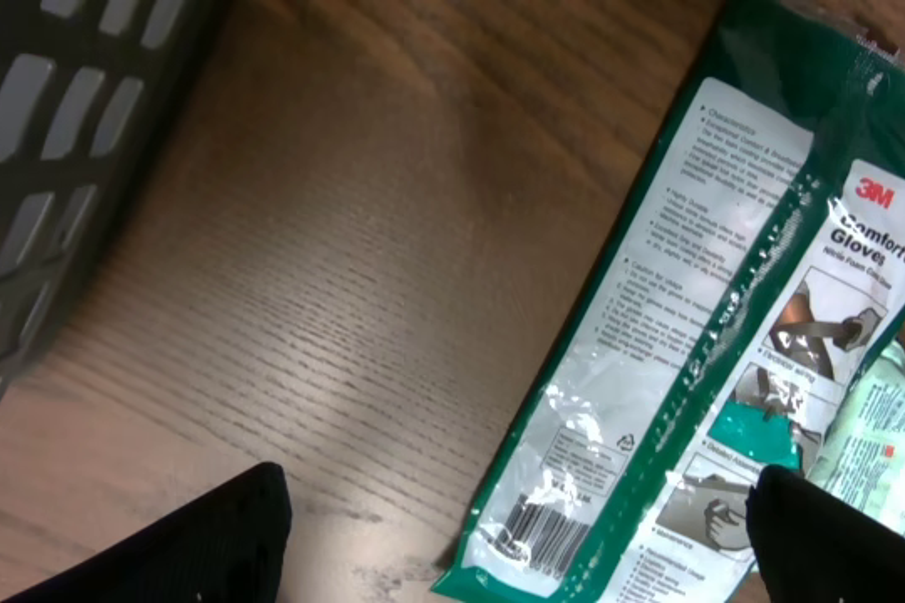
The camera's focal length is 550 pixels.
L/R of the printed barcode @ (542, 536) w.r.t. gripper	right
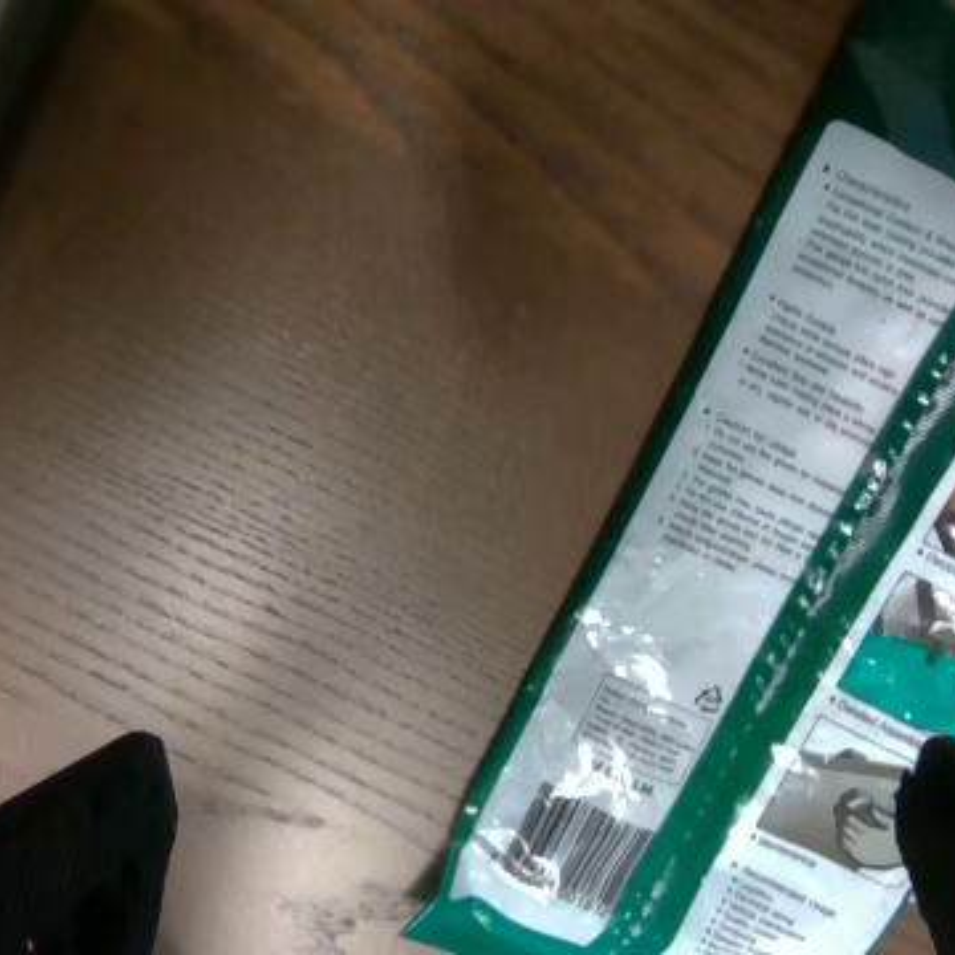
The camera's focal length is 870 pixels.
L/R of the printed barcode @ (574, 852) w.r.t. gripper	right
